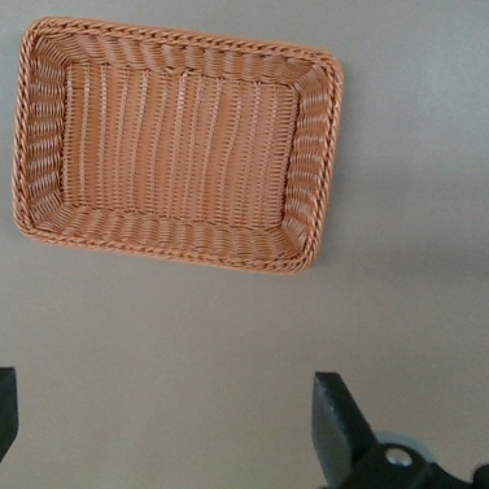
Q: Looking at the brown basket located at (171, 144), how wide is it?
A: Close to 244 mm.
